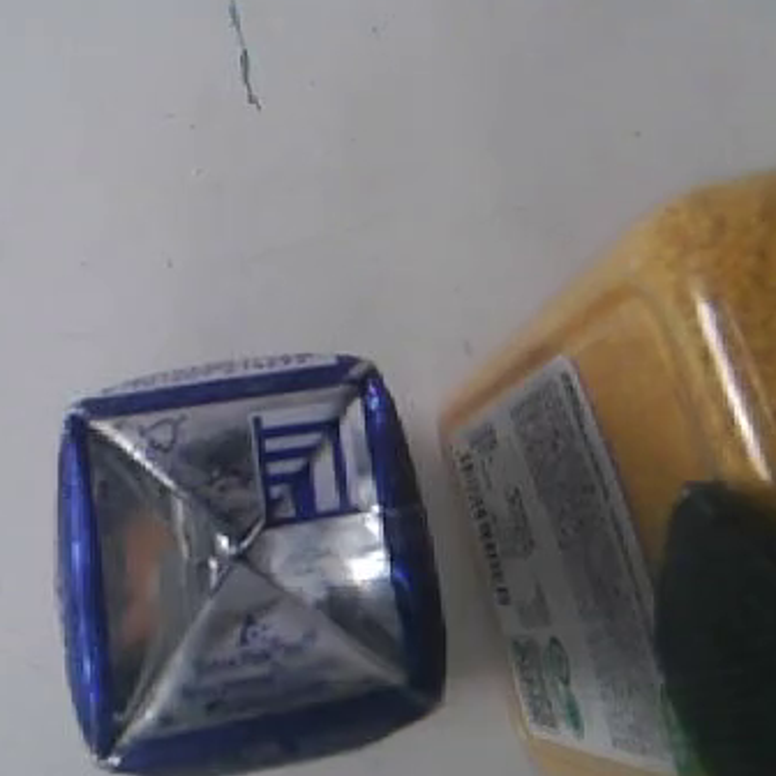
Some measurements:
How far is the yellow-filled bottle at <663, 456> beyond where the jaws currently end, along the gripper axis? ~0.011 m
Relative to my gripper, is the yellow-filled bottle at <663, 456> on the left or the right? Right
What's the forward offset of the small blue-white carton at <248, 557> from the fingertips along the tool axis? ~0.024 m
How big a vertical shift, in the gripper's own frame, aims the gripper at the yellow-filled bottle at <663, 456>? Up by 0.007 m
